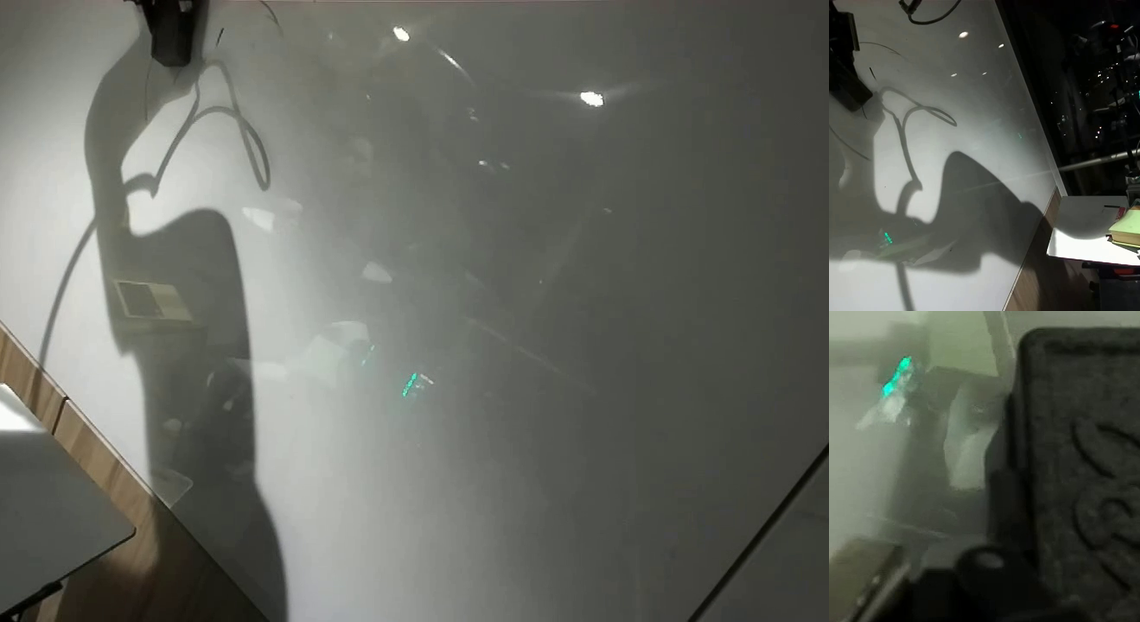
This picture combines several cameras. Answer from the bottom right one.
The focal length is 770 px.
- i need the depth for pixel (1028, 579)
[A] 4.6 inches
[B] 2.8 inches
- A
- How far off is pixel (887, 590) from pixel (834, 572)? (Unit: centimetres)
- 0.9 centimetres
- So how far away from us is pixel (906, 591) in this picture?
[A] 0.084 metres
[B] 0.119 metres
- B
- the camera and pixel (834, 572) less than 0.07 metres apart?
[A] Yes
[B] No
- B
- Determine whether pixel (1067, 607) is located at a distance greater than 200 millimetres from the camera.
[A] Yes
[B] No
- B
